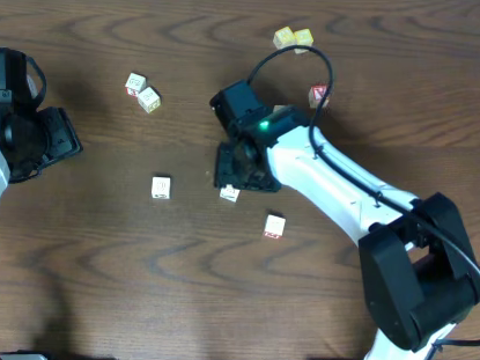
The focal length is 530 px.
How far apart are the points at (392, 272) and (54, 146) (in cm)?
44.3
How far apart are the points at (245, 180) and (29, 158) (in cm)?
31.4
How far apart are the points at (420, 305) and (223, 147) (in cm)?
40.6
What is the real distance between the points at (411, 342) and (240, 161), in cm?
35.7
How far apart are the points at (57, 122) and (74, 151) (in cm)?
4.4
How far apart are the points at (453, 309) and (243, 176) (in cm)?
35.7
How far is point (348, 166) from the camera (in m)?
0.552
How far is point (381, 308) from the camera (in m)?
0.503
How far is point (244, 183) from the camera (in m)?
0.806
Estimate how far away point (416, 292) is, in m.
0.471
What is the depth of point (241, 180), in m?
0.800
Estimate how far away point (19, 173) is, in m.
0.703
